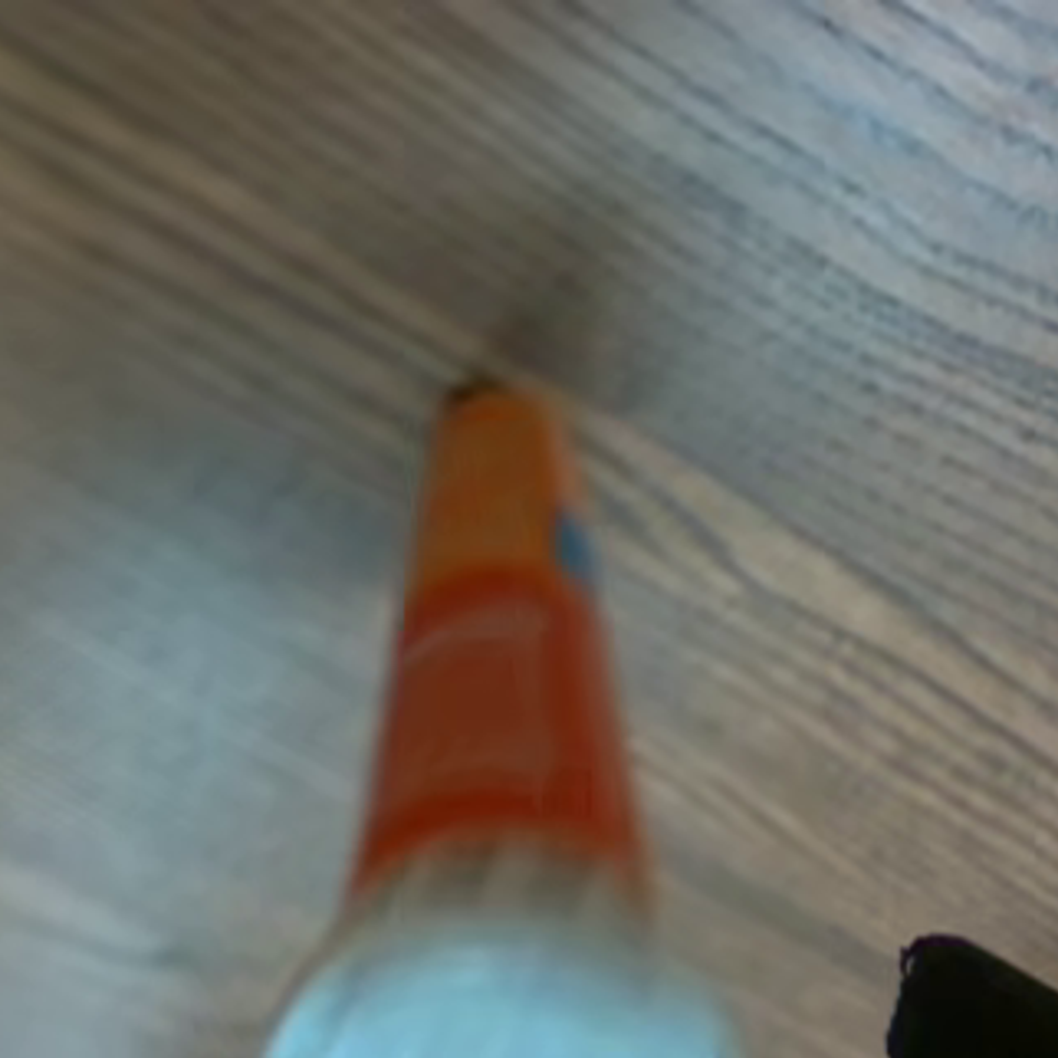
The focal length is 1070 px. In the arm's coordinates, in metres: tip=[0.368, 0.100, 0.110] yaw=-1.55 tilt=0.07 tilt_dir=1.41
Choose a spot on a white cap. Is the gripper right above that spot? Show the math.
White cap: at (494, 1053)
Where the gripper would land: (396, 971)
Gap right in the picture ≈ 0.007 m
Gap up in the picture ≈ 0.012 m, after correcting for the viewing angle (in raw pixels, the point is below the landing spot)
Picture right, in the arm's axes = (cos(yaw), sin(yaw)) = (cos(-1.55), sin(-1.55)) = (0.021, -1.000)
Picture up, in the arm's axes = (-sin(yaw), cos(yaw)) = (1.000, 0.021)
Move = gap right * picture right + gap up * picture up = 0.007 * (0.021, -1.000) + 0.012 * (1.000, 0.021) = (0.012, -0.007) m
New position = tip + move = (0.368, 0.100) + (0.012, -0.007) = (0.380, 0.093) m
Length of the move = sqrt(0.012^2 + (-0.007)^2) = 0.014 m
Lined up (within 0.02 m)? 0.014 < 0.02, so yes
